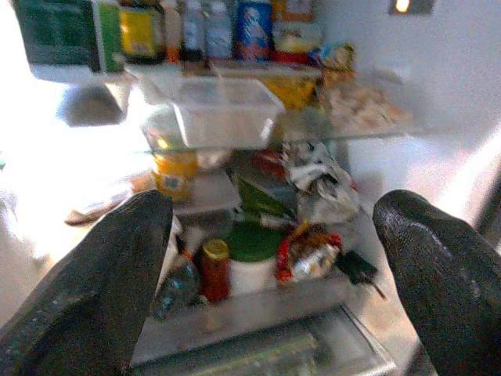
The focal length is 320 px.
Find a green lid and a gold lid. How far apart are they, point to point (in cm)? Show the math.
Green lid: pixel (253, 243), depth ~ 47.9 cm
Gold lid: pixel (216, 250), depth ~ 44.4 cm
Offset in the image plane ~ 5.3 cm
Depth offset = 47.9 - 44.4 = 3.5 cm
Straight-line distance = sqrt(offset in the image plane**2 + depth offset**2) = sqrt(5.3**2 + 3.5**2) = 6.4 cm
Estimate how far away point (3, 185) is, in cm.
29.5
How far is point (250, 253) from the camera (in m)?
0.470
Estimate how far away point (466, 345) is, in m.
0.062
